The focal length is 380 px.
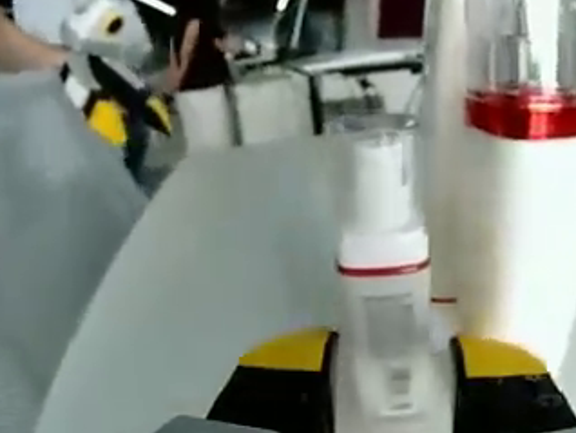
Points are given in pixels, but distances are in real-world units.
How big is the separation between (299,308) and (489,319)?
5.24 inches

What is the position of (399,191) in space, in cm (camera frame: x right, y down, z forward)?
(3.1, -0.7, 10.3)

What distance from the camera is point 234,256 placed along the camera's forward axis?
0.299m

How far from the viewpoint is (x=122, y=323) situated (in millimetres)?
232

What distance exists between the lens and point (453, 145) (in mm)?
113

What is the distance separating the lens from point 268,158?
56.1 cm

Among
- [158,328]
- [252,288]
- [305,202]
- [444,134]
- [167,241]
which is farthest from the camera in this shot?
[305,202]

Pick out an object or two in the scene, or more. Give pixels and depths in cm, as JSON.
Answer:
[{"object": "tube", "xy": [442, 95], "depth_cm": 12.1}, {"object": "small white bottle", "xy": [383, 290], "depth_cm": 11.0}, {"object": "red-banded bottle", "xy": [533, 203], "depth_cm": 8.7}]

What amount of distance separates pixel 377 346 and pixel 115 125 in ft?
1.057

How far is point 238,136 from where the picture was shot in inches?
79.90

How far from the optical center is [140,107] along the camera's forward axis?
0.414 m

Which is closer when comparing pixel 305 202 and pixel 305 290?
pixel 305 290

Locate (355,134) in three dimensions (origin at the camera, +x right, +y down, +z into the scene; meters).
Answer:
(0.019, -0.023, 0.103)

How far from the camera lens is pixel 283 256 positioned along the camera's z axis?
291 mm

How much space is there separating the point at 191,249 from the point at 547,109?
0.290 m

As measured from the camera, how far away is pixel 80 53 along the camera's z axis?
0.364 metres

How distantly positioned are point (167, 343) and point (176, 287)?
0.197 feet

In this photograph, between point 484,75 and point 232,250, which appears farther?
point 232,250
